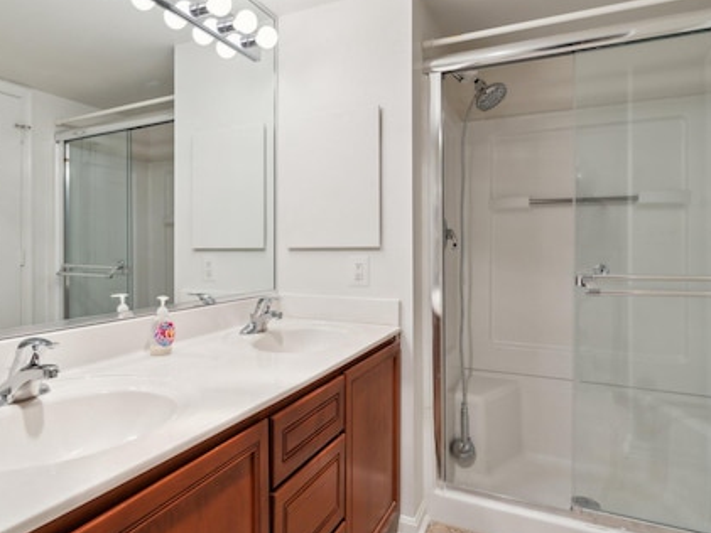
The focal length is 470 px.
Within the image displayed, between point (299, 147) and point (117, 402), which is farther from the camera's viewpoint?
point (299, 147)

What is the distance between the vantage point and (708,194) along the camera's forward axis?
1.97 m

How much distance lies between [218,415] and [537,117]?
244cm

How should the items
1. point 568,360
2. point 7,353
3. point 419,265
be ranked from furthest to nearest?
point 568,360
point 419,265
point 7,353

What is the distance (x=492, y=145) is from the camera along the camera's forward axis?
2.76m

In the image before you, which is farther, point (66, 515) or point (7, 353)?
point (7, 353)

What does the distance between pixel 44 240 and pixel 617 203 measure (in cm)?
208

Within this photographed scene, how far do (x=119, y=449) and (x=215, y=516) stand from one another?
263 millimetres

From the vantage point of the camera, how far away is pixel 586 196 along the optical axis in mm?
2097

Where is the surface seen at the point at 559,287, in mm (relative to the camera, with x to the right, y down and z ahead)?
(1064, 107, 2692)

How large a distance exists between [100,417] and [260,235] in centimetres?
116

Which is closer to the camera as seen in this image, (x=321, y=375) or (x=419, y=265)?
(x=321, y=375)

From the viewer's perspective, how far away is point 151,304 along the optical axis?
147 centimetres

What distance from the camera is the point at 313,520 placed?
3.90 ft

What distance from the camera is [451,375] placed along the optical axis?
2275 millimetres

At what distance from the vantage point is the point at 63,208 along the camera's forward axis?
1164mm

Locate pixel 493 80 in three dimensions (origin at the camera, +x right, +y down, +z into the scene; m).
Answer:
(0.69, -0.96, 2.50)

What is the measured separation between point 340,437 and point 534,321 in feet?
5.65

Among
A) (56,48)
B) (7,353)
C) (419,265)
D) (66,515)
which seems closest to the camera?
(66,515)

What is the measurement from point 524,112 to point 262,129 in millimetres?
1496

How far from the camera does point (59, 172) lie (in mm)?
1153

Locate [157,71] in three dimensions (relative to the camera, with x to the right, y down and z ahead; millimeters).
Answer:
(-685, -675, 1505)

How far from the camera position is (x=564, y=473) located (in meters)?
2.28
